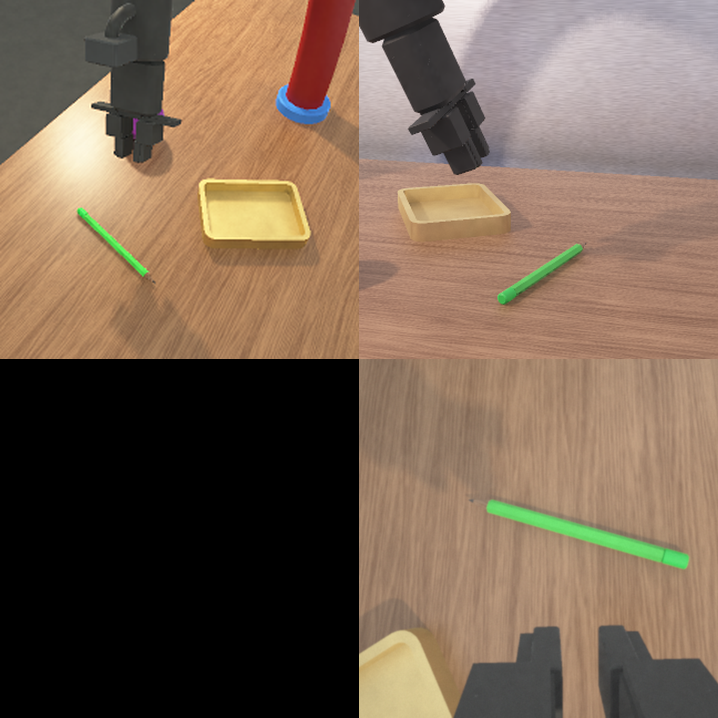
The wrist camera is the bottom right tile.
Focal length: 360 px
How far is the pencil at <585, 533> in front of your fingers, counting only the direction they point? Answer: 10.2 cm
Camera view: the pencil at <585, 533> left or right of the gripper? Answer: right
